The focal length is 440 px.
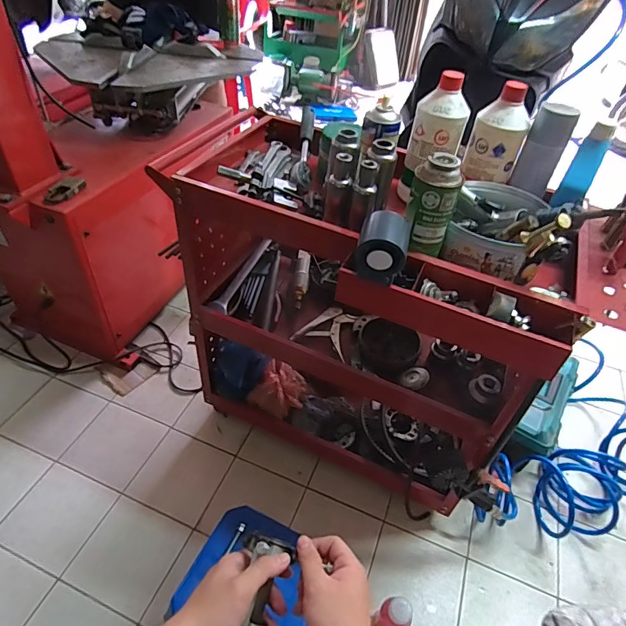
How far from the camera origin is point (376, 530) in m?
1.076

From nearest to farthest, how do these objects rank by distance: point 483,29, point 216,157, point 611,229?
point 611,229 → point 216,157 → point 483,29

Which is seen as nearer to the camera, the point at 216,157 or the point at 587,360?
the point at 216,157

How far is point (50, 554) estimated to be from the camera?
0.969 m

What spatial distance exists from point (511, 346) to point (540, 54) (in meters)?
0.968

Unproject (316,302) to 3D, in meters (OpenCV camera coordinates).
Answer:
(0.007, -0.026, 1.071)

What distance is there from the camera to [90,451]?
1143 mm

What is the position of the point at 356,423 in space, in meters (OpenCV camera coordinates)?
(0.114, 0.289, 1.166)

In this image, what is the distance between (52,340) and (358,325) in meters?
0.972

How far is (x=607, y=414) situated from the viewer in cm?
133.5

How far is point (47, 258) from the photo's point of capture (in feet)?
3.810

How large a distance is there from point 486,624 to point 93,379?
46.56 inches

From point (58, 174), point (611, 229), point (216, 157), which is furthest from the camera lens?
point (58, 174)

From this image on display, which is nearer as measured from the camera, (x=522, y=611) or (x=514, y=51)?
(x=522, y=611)

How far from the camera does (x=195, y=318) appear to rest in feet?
3.235

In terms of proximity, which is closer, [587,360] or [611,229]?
[611,229]

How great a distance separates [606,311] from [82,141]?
141.0 centimetres

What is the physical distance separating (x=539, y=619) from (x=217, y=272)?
41.13 inches

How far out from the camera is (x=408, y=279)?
2.084 ft

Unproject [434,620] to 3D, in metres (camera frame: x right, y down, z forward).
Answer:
(0.258, 0.658, 0.950)

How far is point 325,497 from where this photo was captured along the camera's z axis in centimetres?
111.8

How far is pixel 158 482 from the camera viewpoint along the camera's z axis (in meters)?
1.104

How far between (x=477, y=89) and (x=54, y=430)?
155.8 centimetres
